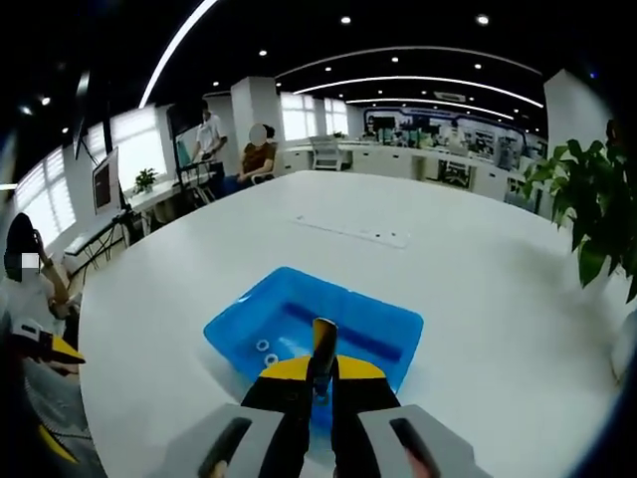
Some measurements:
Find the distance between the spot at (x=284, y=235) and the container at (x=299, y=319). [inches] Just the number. 9.2
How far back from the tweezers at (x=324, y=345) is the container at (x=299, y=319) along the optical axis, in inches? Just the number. 6.2
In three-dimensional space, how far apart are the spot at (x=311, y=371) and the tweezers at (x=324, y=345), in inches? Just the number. 0.6
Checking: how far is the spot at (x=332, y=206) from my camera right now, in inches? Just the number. 22.1
